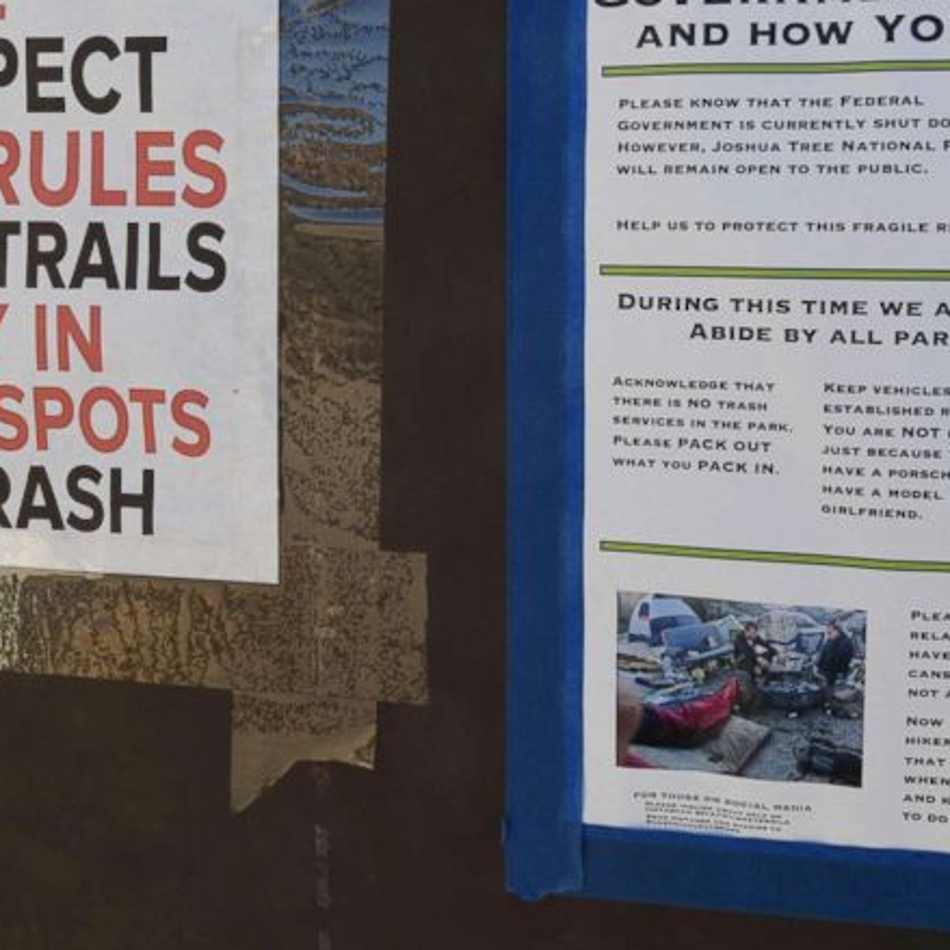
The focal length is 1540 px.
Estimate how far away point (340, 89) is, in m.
0.489
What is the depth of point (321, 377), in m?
0.495
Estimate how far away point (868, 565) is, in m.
0.468
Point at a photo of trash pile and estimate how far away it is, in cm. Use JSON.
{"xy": [741, 689], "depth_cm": 47.7}
